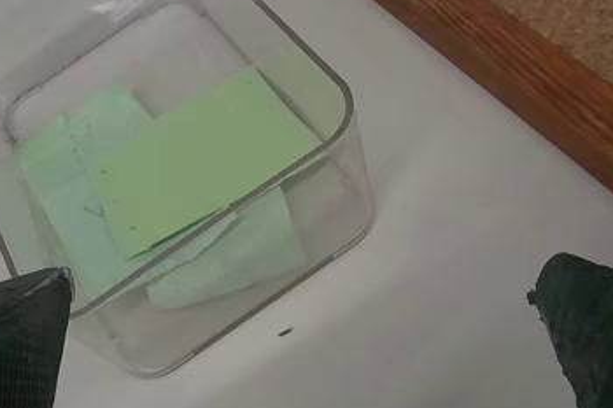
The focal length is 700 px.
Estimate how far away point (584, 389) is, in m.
0.089
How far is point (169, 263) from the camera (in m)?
0.190
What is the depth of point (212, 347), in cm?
20.7
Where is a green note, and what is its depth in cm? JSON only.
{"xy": [207, 153], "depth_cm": 23.7}
